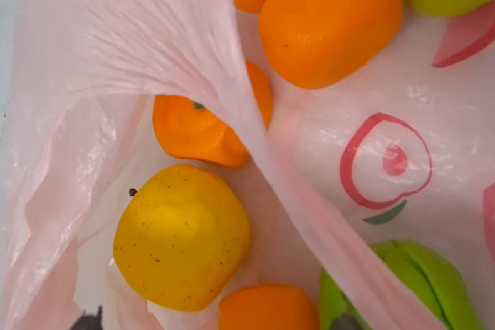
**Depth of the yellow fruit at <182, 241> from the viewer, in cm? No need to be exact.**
22cm or so.

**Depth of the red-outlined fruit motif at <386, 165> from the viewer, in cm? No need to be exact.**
23cm or so.

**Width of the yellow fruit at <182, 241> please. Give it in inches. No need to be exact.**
About 3in across.

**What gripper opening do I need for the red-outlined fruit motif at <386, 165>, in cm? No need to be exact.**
Around 5cm across.

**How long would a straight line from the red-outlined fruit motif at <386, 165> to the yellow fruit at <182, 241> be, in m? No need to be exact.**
That's roughly 0.12m.

